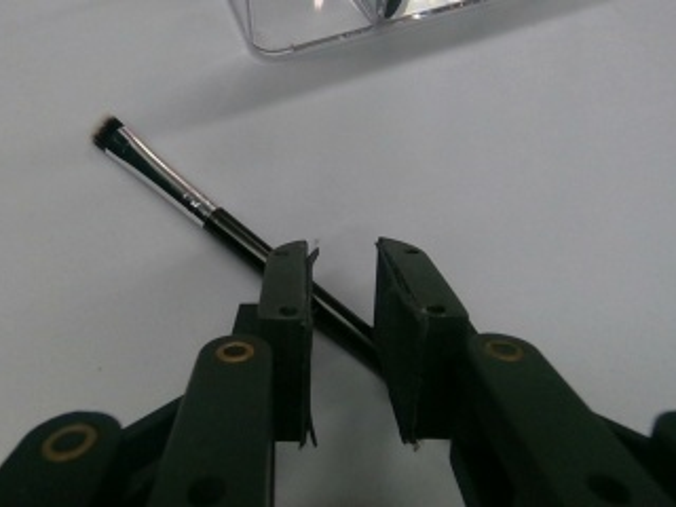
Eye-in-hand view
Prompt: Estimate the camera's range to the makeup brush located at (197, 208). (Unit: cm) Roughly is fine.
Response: 12 centimetres.

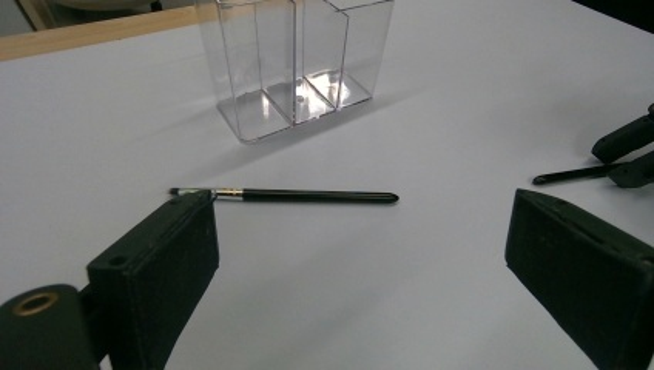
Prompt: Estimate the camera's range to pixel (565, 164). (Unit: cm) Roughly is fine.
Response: 26 centimetres.

